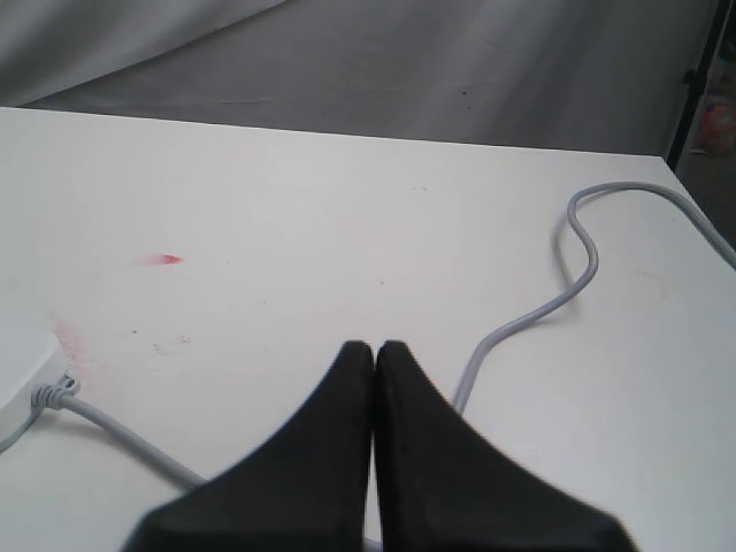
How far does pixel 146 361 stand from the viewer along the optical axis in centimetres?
36.5

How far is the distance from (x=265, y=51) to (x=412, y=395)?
1209 millimetres

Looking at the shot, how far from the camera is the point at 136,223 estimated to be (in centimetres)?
51.1

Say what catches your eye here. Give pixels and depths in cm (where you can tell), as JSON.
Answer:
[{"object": "strip", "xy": [20, 373], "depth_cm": 32.1}, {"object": "cable", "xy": [518, 322]}]

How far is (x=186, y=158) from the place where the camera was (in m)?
0.639

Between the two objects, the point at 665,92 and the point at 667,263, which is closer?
the point at 667,263

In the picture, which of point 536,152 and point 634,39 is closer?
point 536,152

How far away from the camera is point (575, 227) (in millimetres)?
515

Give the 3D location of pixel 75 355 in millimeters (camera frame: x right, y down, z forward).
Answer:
(-187, 65, 367)

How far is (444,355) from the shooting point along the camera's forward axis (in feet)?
1.253

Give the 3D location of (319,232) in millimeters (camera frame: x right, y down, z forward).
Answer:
(-43, -19, 510)

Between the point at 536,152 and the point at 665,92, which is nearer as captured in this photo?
the point at 536,152

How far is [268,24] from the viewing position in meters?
1.161

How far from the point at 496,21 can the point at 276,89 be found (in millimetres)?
478

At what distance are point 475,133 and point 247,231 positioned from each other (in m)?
0.889

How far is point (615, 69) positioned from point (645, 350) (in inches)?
38.31

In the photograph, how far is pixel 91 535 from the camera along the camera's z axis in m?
0.269

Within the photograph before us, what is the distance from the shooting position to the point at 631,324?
418 mm
